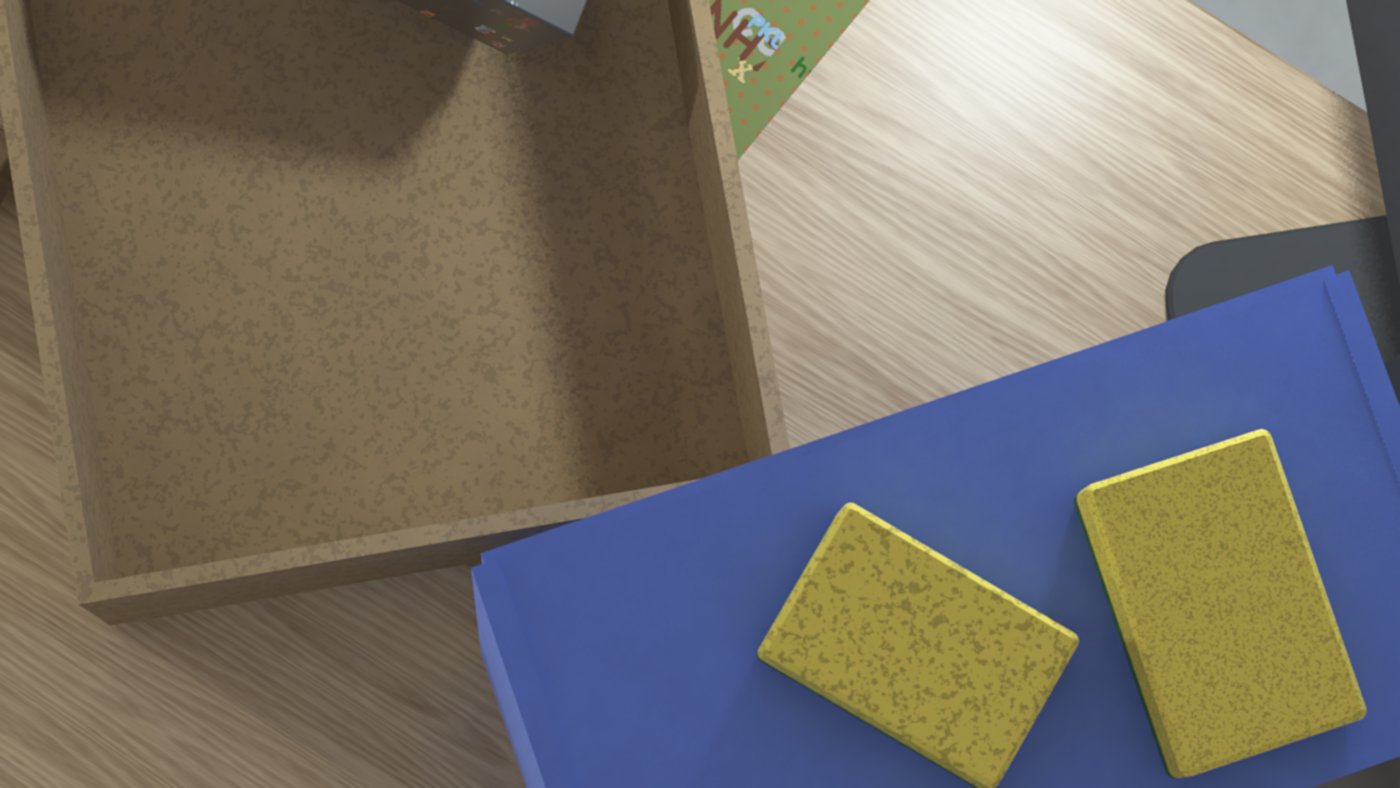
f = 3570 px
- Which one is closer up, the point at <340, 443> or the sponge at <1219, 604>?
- the sponge at <1219, 604>
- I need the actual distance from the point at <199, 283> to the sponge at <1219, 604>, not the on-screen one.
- about 0.61 m
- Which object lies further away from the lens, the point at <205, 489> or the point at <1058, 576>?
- the point at <205, 489>
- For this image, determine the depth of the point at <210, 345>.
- about 1.60 m
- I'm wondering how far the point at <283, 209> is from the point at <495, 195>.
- about 0.10 m
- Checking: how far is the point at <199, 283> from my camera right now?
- about 1.60 m
